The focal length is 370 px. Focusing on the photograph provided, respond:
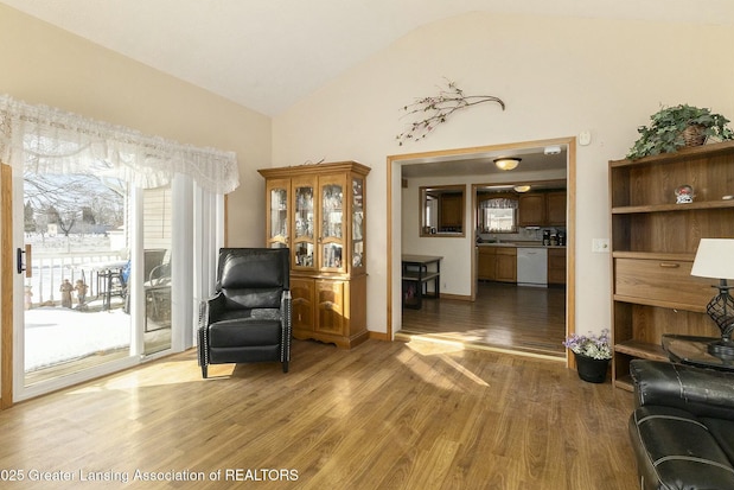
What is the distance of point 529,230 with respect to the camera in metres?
8.77

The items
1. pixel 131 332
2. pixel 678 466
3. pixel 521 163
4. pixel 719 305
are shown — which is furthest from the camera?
pixel 521 163

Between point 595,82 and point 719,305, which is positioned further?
point 595,82

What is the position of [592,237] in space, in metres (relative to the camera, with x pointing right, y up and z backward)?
(1.93, 0.06, -3.18)

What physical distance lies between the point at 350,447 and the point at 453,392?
1.03 meters

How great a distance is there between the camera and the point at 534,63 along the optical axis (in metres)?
3.34

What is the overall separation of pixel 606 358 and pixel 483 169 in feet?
12.2

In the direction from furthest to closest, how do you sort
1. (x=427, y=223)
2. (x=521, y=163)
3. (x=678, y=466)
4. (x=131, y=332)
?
(x=427, y=223) → (x=521, y=163) → (x=131, y=332) → (x=678, y=466)

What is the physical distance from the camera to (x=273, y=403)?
260 centimetres

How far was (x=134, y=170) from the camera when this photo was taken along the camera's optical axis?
3.15 meters

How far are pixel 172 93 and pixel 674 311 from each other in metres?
4.61

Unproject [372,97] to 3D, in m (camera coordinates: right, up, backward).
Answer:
(0.07, 1.63, -4.12)

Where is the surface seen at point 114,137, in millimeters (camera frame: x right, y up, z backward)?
(-1996, 853, -2964)

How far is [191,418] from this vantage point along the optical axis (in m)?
2.40

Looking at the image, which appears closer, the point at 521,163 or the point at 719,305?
the point at 719,305

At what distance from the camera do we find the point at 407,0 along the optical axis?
11.1 feet

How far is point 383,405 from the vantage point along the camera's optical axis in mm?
2587

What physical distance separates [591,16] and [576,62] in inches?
14.1

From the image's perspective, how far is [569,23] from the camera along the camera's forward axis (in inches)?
126

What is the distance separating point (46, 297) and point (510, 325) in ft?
15.1

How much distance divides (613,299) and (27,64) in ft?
14.8

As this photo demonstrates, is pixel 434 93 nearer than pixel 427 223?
Yes

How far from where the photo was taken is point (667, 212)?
279cm
